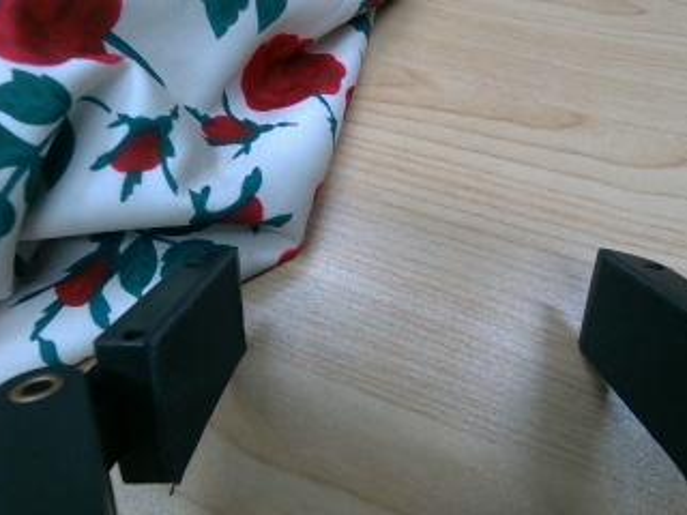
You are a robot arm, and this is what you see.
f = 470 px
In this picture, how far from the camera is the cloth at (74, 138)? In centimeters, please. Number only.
10.1
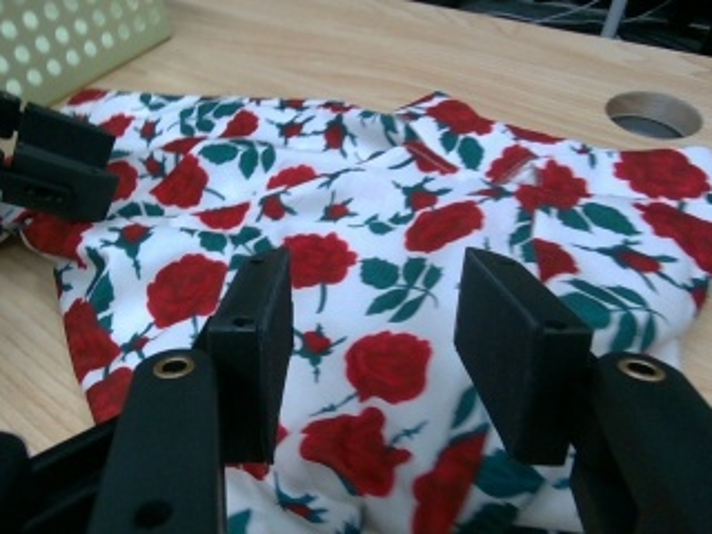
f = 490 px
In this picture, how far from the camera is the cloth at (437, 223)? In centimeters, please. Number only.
20.6
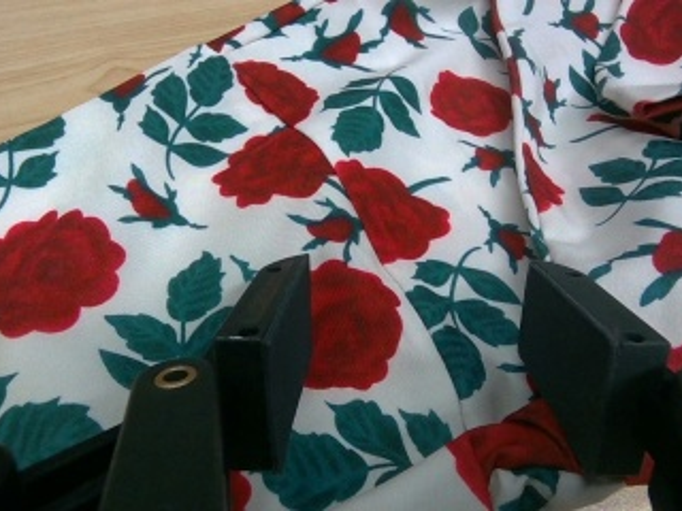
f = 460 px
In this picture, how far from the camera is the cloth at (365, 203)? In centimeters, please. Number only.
12.6
